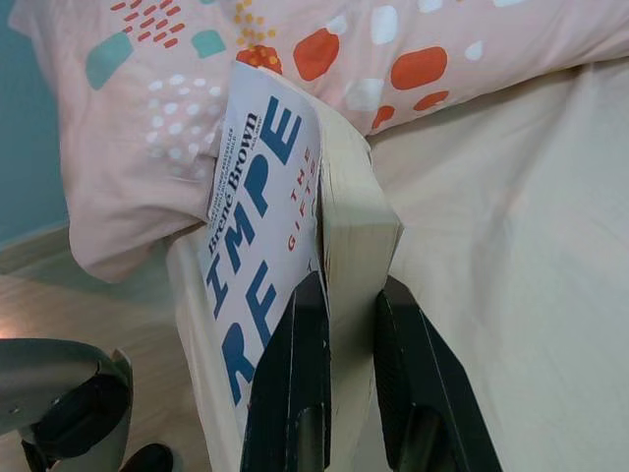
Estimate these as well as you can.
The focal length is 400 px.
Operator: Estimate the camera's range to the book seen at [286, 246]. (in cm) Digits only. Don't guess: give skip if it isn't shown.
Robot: 16.9
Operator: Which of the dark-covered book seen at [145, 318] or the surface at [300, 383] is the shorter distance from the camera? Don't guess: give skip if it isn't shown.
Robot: skip
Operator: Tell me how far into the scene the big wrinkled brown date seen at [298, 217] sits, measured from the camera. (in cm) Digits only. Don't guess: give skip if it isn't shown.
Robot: skip
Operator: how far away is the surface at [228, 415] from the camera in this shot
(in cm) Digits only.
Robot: 22.2
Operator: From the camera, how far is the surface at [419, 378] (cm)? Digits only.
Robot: 7.1
